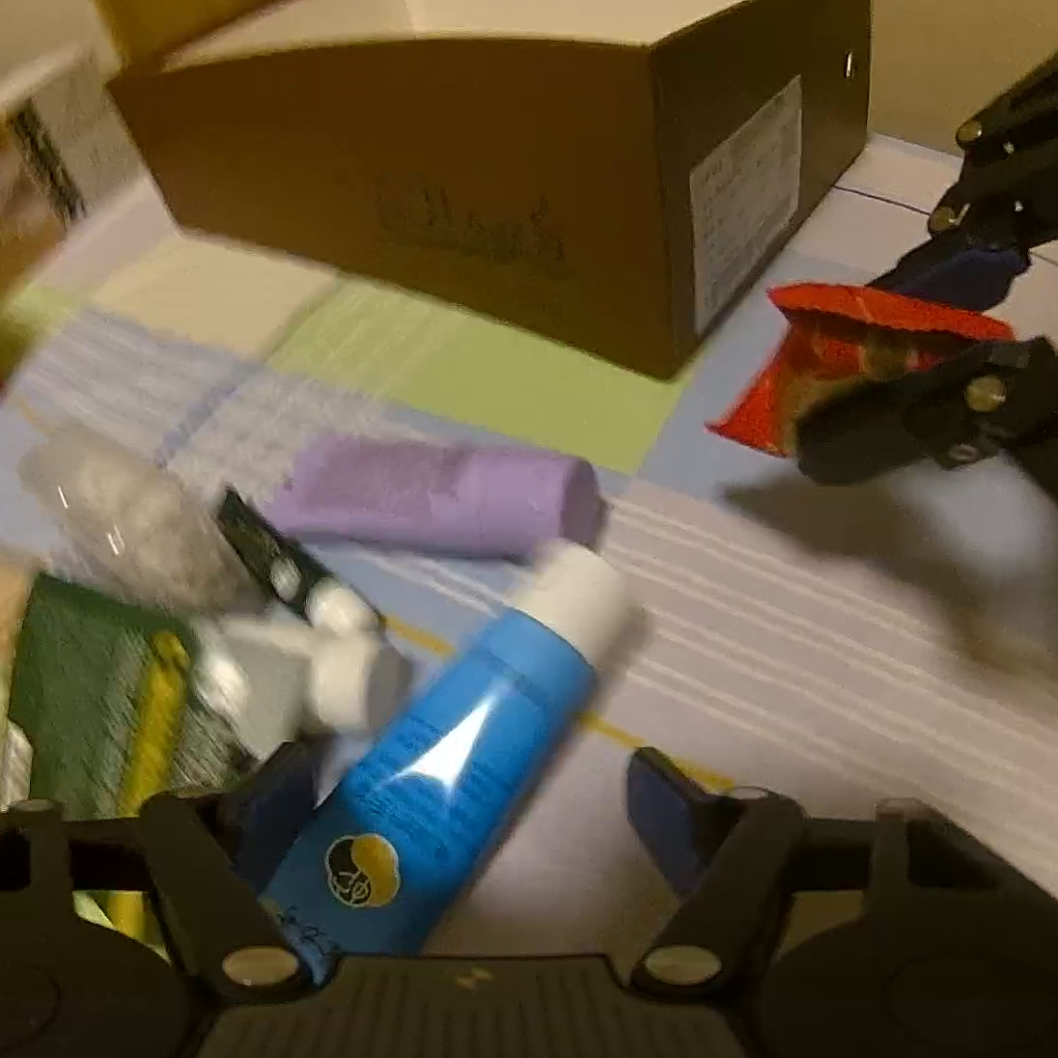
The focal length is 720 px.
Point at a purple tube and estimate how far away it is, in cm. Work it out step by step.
Position in the image: (415, 494)
Endpoints: (432, 551), (439, 444)
Apparent size = sqrt((439 - 432)^2 + (551 - 444)^2) = 107 px
Real size ≈ 3.1 cm
Distance from the camera = focal length * real size / apparent size = 720 * 3.1 / 107 = 20.9 cm
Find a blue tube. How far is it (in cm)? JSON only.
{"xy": [393, 844], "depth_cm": 14.8}
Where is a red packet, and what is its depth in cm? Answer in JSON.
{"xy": [849, 338], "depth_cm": 11.3}
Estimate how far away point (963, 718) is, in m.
0.152
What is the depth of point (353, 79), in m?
0.201
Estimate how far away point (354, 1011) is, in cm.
5.5
